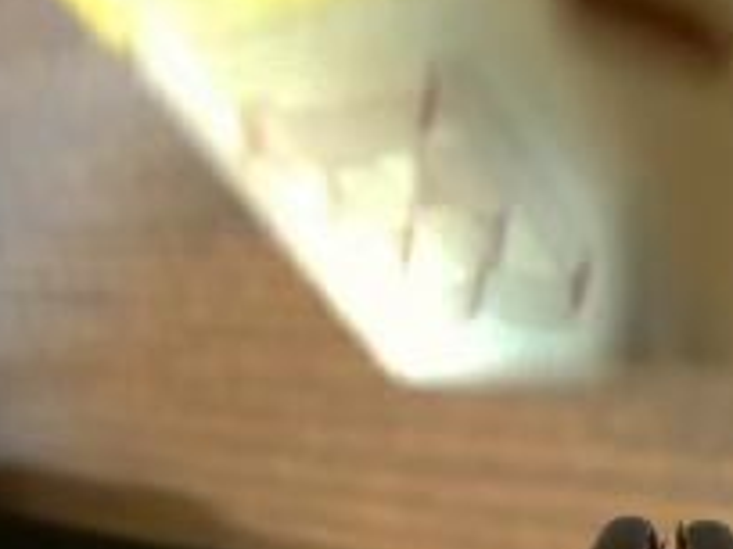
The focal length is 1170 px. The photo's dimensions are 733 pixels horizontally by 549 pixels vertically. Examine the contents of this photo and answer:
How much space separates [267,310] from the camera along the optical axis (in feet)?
0.520

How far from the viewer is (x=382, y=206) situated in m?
0.070

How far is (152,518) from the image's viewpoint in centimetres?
24.5

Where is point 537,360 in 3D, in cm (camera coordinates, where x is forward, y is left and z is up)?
(7.4, -1.1, -0.5)

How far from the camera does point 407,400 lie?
0.516ft

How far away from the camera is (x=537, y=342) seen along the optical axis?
0.238 feet

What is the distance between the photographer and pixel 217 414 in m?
0.192

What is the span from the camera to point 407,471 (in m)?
0.173

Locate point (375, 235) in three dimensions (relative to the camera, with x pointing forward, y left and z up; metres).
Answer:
(0.072, -0.001, 0.002)

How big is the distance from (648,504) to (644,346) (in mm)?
80

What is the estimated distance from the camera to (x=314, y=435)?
0.180 m

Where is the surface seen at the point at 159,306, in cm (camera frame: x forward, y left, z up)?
(17.3, 2.7, -0.4)

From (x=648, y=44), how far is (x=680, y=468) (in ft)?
0.277

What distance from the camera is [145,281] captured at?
0.170 metres
